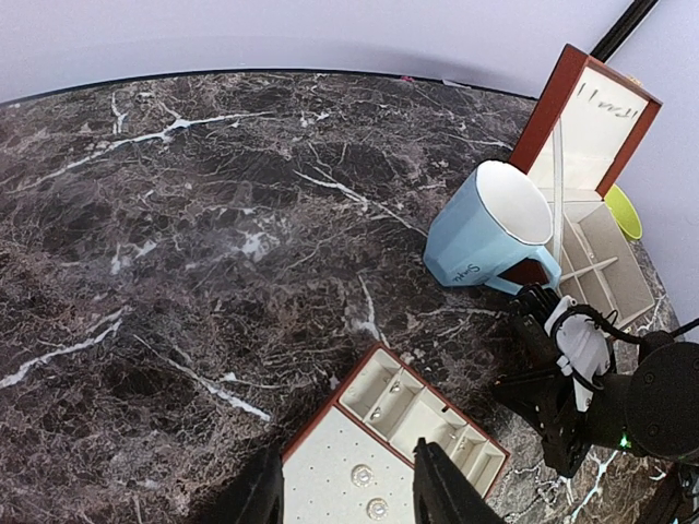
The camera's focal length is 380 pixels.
**Question:** Trimming one side off the image so that the blue mug stays in, which side goes, the right or left? Return JSON.
**Answer:** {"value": "left"}

**Question:** Would nudging the camera rightward bring the blue mug closer to the middle of the view? Return JSON.
**Answer:** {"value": "yes"}

